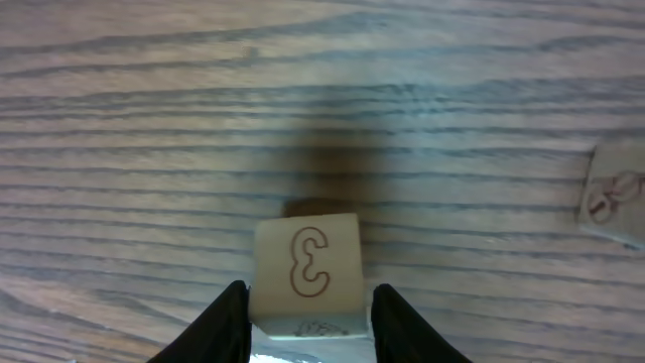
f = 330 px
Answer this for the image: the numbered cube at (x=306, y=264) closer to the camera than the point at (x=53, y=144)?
yes
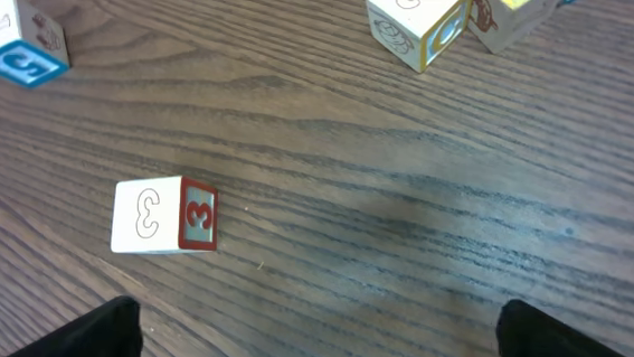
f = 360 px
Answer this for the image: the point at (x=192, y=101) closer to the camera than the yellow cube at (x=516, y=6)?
no
